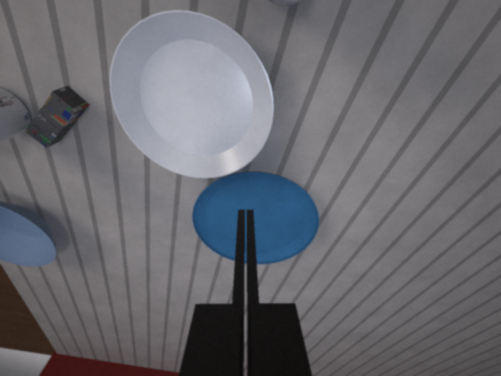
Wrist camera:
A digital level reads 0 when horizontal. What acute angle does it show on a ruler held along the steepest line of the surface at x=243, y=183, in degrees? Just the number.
1
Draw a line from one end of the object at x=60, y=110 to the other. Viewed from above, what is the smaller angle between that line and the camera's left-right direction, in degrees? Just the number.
39
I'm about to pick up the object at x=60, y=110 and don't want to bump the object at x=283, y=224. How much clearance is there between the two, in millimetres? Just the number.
159
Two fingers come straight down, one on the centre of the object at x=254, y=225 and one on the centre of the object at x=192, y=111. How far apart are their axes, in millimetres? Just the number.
180
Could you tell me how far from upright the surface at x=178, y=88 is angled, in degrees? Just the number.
90
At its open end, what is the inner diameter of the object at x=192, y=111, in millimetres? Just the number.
163
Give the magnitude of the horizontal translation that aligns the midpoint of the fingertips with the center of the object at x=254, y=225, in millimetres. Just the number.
147
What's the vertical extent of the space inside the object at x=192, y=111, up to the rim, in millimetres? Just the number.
18
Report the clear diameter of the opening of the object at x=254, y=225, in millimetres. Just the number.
180
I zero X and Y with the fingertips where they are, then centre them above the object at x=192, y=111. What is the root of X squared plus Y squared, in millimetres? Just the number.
68
